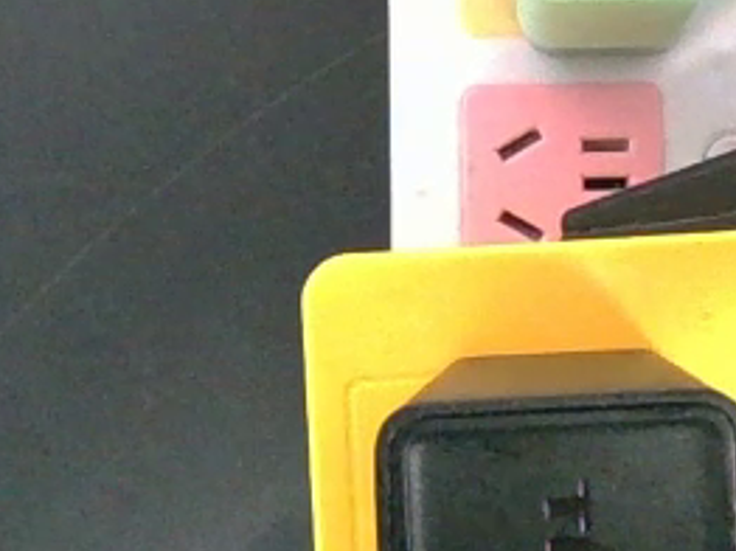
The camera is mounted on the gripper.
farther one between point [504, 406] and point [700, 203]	Point [700, 203].
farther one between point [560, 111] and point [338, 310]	Point [560, 111].
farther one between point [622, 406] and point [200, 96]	Point [200, 96].
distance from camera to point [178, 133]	0.222 metres.
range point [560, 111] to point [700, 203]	0.079 metres.
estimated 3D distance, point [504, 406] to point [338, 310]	0.040 metres.
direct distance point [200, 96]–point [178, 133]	0.008 metres.
